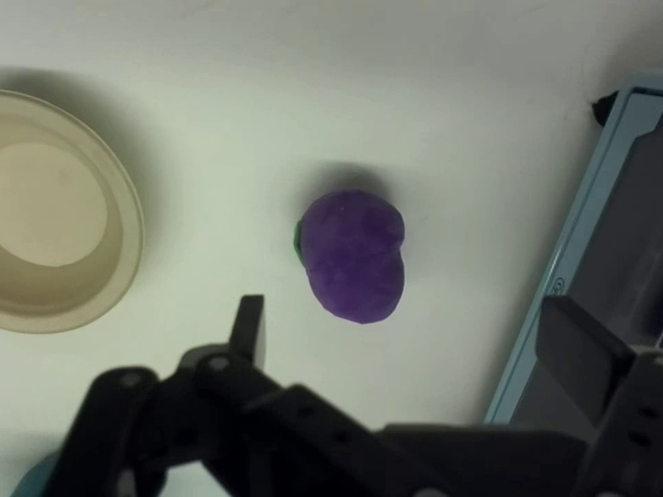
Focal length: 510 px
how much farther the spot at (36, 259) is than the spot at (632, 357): 0.226 m
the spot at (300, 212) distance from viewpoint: 0.349 m
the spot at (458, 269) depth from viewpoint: 0.372 m
